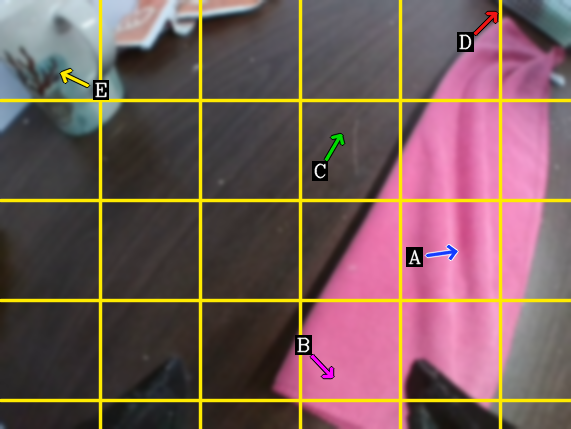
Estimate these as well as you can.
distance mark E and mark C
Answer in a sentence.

They're about 22.6 centimetres apart.

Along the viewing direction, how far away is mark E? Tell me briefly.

Close to 16.0 centimetres.

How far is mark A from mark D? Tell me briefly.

Straight line: 54.4 centimetres.

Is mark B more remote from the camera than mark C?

no

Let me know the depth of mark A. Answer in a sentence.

That's 18.8 centimetres.

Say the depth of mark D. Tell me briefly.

38.9 centimetres from the camera.

